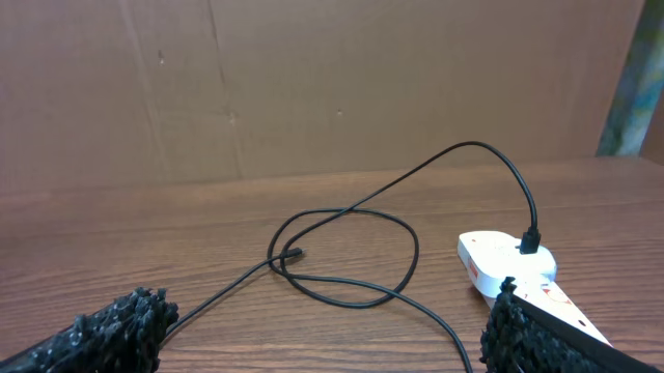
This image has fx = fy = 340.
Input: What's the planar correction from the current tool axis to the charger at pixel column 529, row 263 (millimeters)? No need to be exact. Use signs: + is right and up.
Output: 172, -111
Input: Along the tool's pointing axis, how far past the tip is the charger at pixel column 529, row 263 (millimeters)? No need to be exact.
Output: 164
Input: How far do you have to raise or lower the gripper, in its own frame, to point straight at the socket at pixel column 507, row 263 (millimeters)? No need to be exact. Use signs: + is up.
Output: -115
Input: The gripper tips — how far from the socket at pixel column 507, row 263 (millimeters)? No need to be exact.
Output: 257
